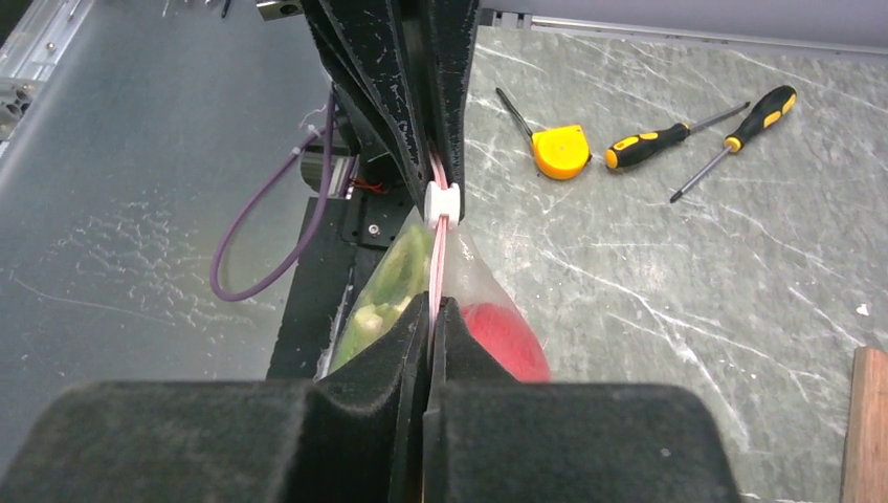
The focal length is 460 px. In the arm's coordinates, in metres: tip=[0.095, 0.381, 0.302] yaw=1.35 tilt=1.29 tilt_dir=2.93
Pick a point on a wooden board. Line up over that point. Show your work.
Wooden board: pixel (864, 477)
Where the gripper would land: (452, 398)
Gap right in the picture ≈ 0.343 m
Gap up in the picture ≈ -0.062 m
Picture right, in the arm's axes = (cos(yaw), sin(yaw)) = (cos(1.35), sin(1.35)) = (0.219, 0.976)
Picture up, in the arm's axes = (-sin(yaw), cos(yaw)) = (-0.976, 0.219)
Move = gap right × picture right + gap up × picture up = 0.343 × (0.219, 0.976) + (-0.062) × (-0.976, 0.219) = (0.136, 0.321) m
New position = tip + move = (0.095, 0.381) + (0.136, 0.321) = (0.231, 0.702) m
Length of the move = √(0.136² + 0.321²) = 0.349 m
Lined up before moving (within 0.02 m)? 0.349 ≥ 0.02, so no
